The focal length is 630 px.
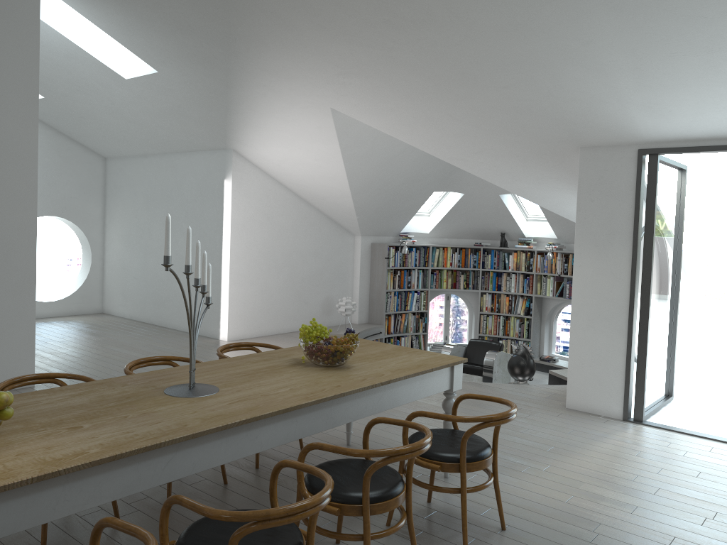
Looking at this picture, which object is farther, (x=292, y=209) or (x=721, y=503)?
(x=292, y=209)

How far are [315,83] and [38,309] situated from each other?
21.2 feet

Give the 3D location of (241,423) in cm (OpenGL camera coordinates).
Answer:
(-52, -72, -269)

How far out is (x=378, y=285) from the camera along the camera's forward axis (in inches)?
416

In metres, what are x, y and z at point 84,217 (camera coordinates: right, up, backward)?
(-4.60, 0.60, -10.37)

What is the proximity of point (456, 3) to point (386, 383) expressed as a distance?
9.11ft

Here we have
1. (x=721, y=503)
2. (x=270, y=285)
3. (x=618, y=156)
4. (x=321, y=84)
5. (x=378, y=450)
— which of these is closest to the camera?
(x=378, y=450)

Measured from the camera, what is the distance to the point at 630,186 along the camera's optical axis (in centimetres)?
556

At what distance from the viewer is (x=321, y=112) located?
6717mm

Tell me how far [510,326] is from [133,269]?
21.0 feet

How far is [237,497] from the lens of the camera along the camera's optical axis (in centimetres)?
374

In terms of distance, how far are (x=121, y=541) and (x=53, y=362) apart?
14.5 ft

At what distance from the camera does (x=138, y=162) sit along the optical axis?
9.95m

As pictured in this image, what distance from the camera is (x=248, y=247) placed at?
8.78 meters

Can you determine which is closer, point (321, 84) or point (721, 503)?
point (721, 503)

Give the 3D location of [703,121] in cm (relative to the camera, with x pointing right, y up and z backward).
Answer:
(268, 104, -496)

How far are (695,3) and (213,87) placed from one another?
4.80 meters

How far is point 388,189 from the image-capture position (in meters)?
9.15

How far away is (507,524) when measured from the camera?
11.6ft

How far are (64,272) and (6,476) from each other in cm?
1660

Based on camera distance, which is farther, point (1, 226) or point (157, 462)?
point (1, 226)

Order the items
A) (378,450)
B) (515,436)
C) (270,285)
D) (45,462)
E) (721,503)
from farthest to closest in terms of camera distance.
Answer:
(270,285) → (515,436) → (721,503) → (378,450) → (45,462)

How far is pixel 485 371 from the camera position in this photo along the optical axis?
867 cm
